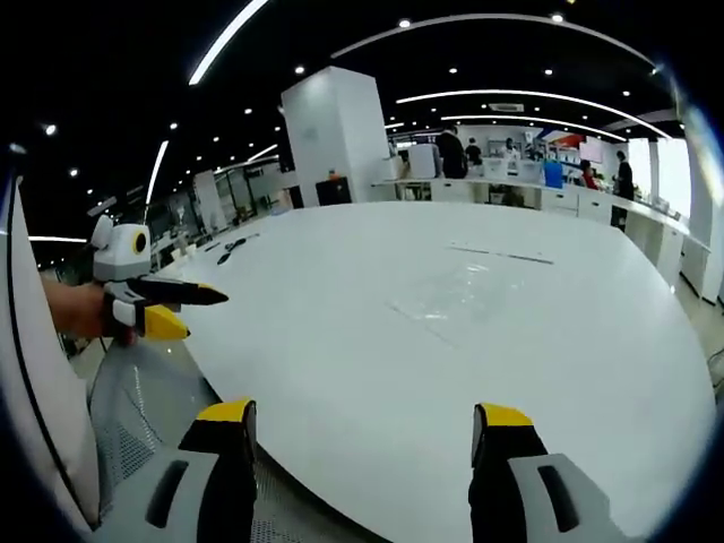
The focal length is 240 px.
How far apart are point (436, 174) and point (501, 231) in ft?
7.50

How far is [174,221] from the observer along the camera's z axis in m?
4.67

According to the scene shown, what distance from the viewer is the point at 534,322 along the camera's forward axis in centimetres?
29.3

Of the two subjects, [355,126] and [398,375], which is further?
[355,126]

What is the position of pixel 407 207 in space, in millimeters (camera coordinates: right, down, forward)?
(213, -394, 1081)

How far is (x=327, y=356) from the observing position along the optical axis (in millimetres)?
323

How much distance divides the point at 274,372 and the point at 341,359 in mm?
99

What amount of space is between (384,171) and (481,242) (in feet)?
8.91

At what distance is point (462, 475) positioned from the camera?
0.15 m

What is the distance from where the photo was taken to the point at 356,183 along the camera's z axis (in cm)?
293.1

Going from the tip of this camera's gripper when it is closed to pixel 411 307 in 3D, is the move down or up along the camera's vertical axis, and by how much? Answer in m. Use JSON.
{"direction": "up", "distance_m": 0.027}

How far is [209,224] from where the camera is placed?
532.2 centimetres

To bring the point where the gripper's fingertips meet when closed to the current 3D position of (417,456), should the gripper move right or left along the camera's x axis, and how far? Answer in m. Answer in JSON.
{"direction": "right", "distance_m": 0.040}

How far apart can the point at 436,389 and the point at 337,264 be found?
43.1 centimetres

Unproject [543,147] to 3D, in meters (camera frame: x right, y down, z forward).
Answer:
(4.563, -3.607, 3.924)

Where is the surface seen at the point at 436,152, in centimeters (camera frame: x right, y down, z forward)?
(90.4, -171.1, 251.1)

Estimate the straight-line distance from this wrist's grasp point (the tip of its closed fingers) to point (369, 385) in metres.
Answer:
0.15

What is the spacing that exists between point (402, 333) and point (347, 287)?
0.19m

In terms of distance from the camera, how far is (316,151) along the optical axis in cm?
297.6

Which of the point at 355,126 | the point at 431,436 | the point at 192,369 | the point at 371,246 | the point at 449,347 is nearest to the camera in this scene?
the point at 431,436

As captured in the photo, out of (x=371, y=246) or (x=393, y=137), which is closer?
(x=371, y=246)

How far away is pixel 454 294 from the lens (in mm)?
402

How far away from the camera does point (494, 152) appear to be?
487.5 centimetres

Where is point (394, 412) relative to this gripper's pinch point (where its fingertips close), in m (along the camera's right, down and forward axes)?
(0.022, 0.075, 0.102)

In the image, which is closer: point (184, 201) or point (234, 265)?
point (234, 265)

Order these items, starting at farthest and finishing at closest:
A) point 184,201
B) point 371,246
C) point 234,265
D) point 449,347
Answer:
point 184,201, point 234,265, point 371,246, point 449,347

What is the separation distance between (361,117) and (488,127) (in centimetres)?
430.8
